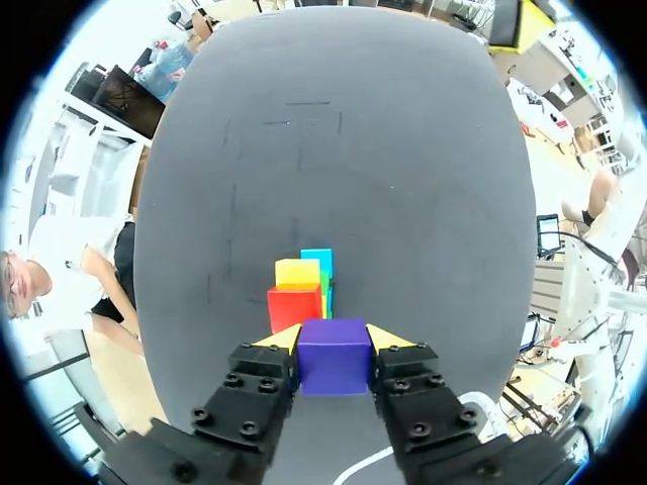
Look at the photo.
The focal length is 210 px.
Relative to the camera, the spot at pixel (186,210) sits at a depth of 9.7 inches.
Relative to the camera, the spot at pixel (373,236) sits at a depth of 9.5 inches.
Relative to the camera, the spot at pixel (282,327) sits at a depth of 4.9 inches.
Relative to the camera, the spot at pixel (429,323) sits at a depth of 9.3 inches.
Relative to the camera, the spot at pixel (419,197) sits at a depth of 9.5 inches.
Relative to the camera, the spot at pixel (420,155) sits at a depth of 9.5 inches.
